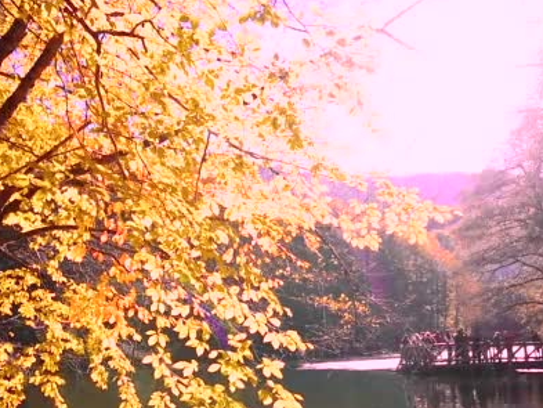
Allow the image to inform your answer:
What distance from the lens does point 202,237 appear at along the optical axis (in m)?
4.17

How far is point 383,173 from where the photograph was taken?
542cm

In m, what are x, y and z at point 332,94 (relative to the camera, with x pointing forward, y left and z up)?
(4.57, -0.45, 0.80)

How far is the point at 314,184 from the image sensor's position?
5.74 metres

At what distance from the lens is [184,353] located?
140 ft

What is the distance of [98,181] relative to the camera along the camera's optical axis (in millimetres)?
4561

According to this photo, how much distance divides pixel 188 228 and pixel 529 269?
35474 mm

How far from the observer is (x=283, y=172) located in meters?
5.45

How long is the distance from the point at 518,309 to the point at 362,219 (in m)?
32.2

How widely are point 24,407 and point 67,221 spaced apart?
77.2 ft

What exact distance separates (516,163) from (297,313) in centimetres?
1715

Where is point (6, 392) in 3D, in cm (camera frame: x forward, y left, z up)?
(728, 303, -215)

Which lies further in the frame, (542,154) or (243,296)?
(542,154)

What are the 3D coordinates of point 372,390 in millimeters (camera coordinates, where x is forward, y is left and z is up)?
(31612, -5181, -9576)

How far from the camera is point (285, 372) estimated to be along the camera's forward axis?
46977 mm

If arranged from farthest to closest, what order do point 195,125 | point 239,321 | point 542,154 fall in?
point 542,154
point 239,321
point 195,125

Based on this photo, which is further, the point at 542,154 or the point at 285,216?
the point at 542,154

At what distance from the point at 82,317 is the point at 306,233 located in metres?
2.47

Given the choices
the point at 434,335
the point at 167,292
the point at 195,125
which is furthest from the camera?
the point at 434,335

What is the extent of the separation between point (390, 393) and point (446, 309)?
113 feet

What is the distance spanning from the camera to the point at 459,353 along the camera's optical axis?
122 feet

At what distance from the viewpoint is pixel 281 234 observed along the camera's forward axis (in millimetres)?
5486

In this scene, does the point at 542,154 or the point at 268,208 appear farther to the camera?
the point at 542,154
